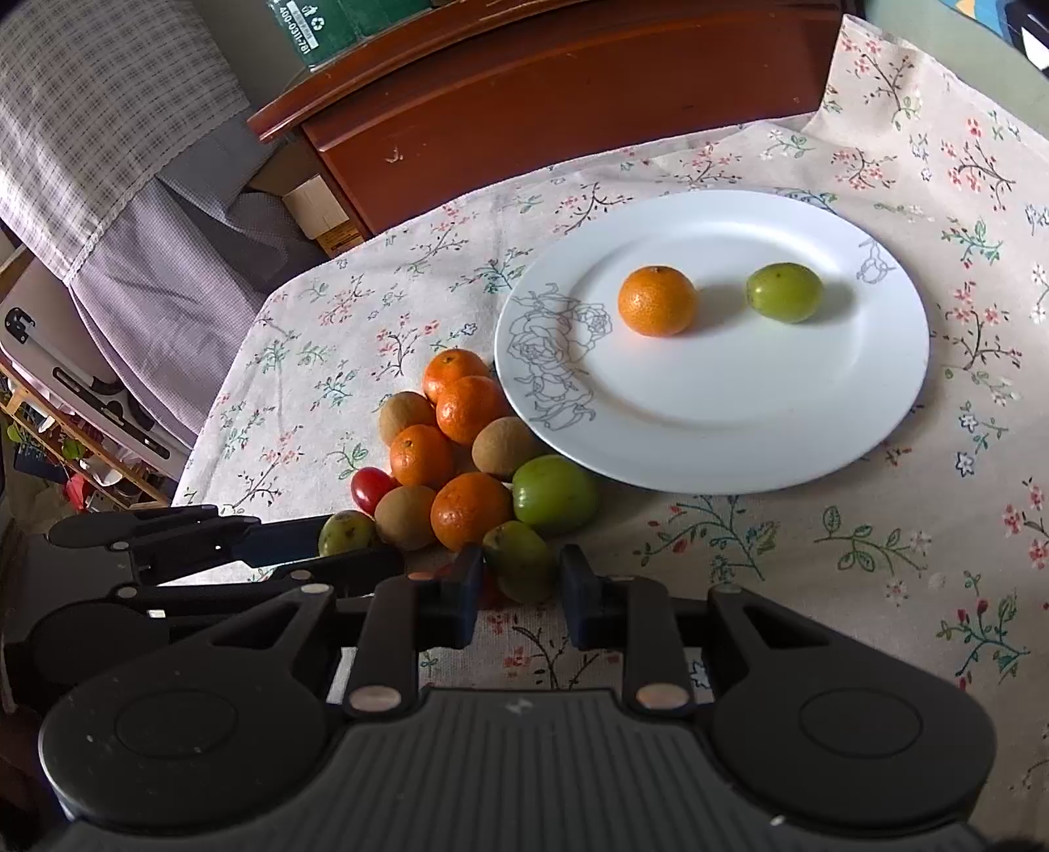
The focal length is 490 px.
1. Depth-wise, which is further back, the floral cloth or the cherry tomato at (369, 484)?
The cherry tomato is more distant.
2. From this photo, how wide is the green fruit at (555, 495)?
About 3.0 centimeters across.
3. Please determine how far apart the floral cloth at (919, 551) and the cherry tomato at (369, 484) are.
Just about 22.7 centimeters.
